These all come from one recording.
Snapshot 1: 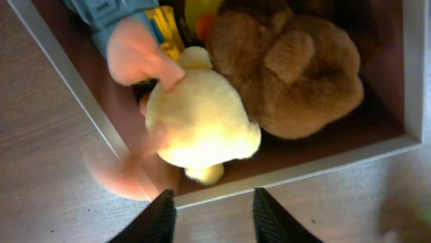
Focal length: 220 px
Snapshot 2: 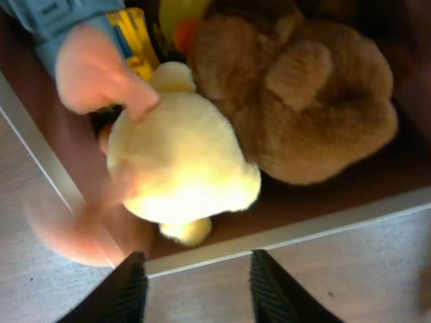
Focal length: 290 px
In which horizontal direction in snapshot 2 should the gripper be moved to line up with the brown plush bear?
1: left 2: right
2
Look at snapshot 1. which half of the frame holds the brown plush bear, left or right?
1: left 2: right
2
